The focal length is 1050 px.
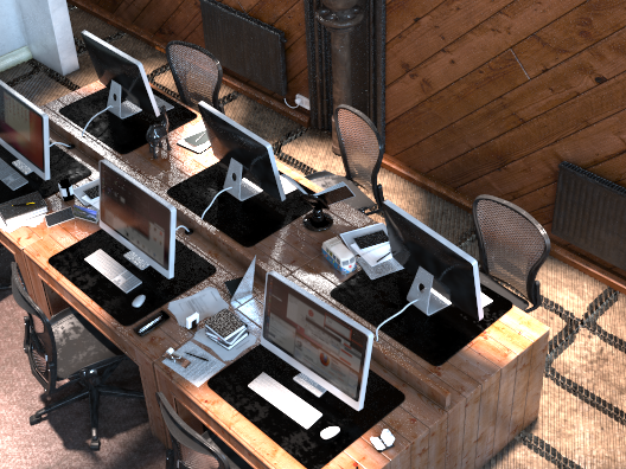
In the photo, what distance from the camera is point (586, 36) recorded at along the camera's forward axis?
6.38 m

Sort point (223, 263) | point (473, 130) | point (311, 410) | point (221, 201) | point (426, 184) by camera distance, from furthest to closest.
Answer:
point (426, 184) → point (473, 130) → point (221, 201) → point (223, 263) → point (311, 410)

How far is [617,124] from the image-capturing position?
6552 millimetres

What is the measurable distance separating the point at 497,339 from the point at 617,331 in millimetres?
1419

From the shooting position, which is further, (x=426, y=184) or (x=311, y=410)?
(x=426, y=184)

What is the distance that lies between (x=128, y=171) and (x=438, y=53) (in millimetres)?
2311

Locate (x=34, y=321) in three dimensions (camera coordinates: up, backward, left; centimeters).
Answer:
(-49, -599, 157)

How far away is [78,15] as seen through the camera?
1056cm

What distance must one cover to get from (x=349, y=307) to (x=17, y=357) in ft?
7.59

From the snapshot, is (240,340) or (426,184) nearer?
(240,340)

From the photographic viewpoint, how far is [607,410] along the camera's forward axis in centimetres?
638

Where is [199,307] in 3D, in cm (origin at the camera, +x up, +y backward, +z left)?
(-42, -612, 65)

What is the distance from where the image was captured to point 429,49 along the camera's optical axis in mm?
7416

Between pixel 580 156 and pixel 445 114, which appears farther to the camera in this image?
pixel 445 114

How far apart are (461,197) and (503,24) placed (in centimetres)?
154

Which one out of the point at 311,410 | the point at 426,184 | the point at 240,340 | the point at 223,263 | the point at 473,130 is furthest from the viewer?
the point at 426,184

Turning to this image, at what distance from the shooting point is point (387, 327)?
5.93 metres

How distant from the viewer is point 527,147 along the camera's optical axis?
7205mm

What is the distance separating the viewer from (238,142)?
21.6ft

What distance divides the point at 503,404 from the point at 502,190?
2140 millimetres

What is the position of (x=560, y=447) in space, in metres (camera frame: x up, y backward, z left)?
(-1.23, -6.17, -1.44)

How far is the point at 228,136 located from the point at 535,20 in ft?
6.85

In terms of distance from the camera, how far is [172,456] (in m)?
5.46
